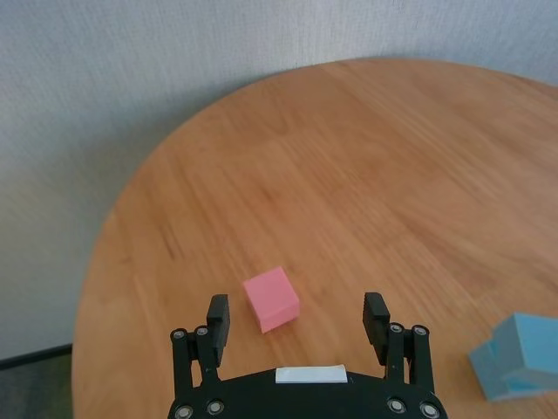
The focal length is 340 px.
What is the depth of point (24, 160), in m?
0.478
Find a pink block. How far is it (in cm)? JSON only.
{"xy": [272, 296], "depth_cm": 23.5}
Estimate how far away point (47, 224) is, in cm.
58.4
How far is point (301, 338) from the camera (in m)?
0.247
